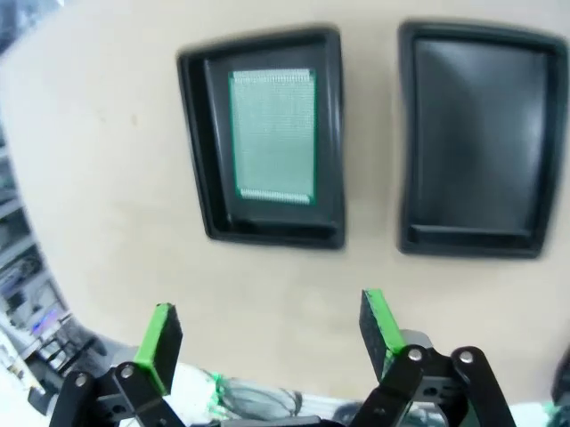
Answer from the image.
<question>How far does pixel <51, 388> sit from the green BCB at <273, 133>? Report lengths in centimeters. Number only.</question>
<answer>344.8</answer>
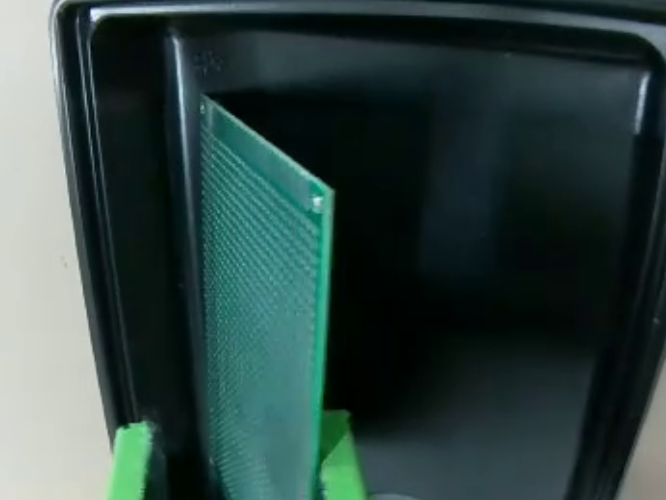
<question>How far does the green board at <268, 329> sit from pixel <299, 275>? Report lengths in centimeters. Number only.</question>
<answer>2.4</answer>
